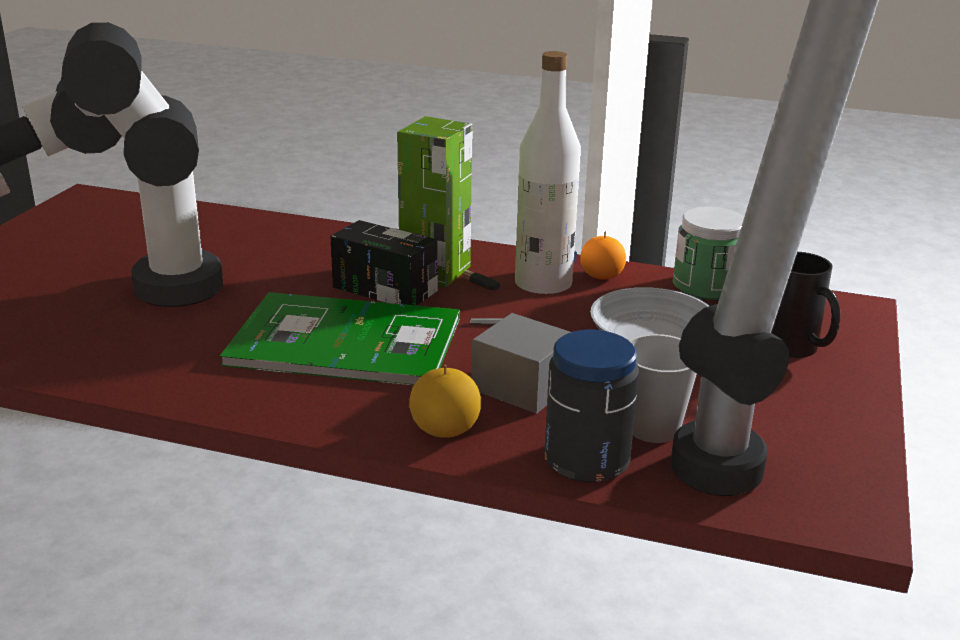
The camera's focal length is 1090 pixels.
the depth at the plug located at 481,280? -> It's 142.1 cm away.
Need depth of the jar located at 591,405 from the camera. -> Roughly 100.2 cm from the viewpoint.
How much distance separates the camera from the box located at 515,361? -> The depth is 114.4 cm.
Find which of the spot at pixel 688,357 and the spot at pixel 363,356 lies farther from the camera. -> The spot at pixel 363,356 lies farther out.
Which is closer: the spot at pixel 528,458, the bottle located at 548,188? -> Going with the spot at pixel 528,458.
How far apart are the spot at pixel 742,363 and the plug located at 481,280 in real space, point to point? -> Roughly 52.0 cm in a straight line.
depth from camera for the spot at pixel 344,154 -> 465.3 cm, roughly.
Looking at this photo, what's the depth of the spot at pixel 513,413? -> 115.6 cm, roughly.
